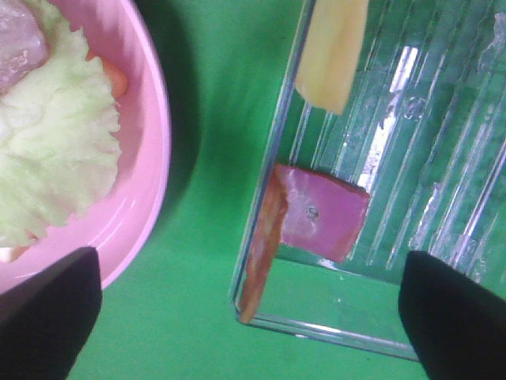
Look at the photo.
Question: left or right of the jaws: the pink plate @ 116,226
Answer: Looks like left.

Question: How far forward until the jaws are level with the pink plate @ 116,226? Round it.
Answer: Something like 7 cm.

